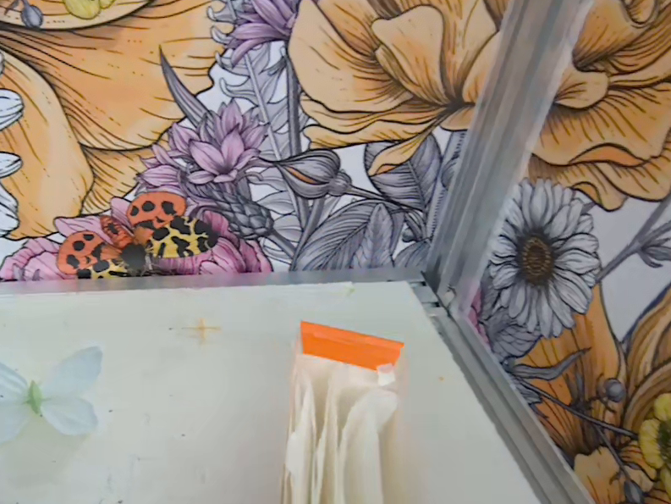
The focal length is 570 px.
Input: What depth would a depth sensor at the camera report for pixel (210, 297) in inches? Just the number.
Output: 19.7
Input: Which has the larger distance to the camera, pixel (219, 112) or pixel (78, 46)?
Output: pixel (219, 112)
Input: I'd like the distance from the camera to pixel (488, 100). (in inches) Just the number.
Output: 21.0
Input: If I'm looking through this camera, how far away is pixel (145, 218) in inches? Just the number.
Output: 19.8
Input: Kindly provide the distance between pixel (206, 413) and pixel (219, 112). (in inches) Just the number.
Output: 9.0
Input: How far away does pixel (206, 413) sit from the point where this was shot in inches? Just the number.
Output: 15.8
Input: depth from camera for pixel (655, 212)
(in inches) Just the number.
Output: 17.0
